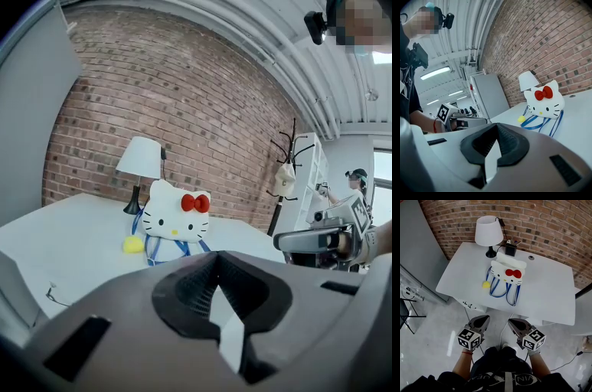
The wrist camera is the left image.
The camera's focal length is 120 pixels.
> If I'm looking through this camera, how far away is point x=250, y=180 (mm)?
992
> Can you tell me which is farther away, the coat rack seen at x=277, y=214 or point x=144, y=236?
coat rack seen at x=277, y=214
> Estimate the distance that separates the coat rack seen at x=277, y=214 and point x=222, y=204. (Unit: mm)
489
